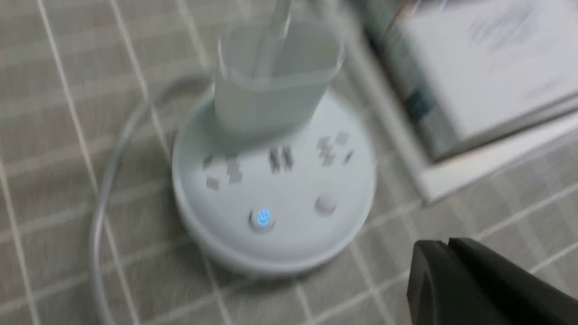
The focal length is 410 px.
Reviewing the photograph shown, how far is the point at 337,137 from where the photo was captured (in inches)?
11.41

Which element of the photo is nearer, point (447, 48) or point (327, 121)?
point (327, 121)

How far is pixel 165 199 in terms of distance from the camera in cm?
27.2

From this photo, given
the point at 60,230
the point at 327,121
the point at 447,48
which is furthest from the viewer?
the point at 447,48

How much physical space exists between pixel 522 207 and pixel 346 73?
0.177 meters

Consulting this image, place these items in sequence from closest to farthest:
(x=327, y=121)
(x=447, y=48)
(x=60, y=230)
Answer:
1. (x=60, y=230)
2. (x=327, y=121)
3. (x=447, y=48)

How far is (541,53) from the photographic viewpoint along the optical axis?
0.362 m

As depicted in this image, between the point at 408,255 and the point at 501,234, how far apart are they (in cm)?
8.1

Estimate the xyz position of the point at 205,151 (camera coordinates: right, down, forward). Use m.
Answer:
(-0.056, -0.010, 0.267)

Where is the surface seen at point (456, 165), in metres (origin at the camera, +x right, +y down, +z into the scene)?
(0.131, -0.002, 0.325)

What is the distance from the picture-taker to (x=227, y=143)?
271mm

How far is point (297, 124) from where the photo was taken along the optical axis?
0.271m

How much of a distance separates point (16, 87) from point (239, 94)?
164 millimetres

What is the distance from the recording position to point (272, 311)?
0.259 m

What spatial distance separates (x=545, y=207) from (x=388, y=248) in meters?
0.145

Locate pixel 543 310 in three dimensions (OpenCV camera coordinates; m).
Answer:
(0.046, 0.026, 0.075)

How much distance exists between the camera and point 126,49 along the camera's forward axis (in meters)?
0.303

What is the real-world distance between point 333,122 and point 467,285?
210 mm

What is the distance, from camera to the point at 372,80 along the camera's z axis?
341mm

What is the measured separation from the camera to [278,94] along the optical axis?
232mm

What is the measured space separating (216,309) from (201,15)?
224 mm

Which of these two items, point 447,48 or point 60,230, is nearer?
point 60,230

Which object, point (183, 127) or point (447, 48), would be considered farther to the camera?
point (447, 48)
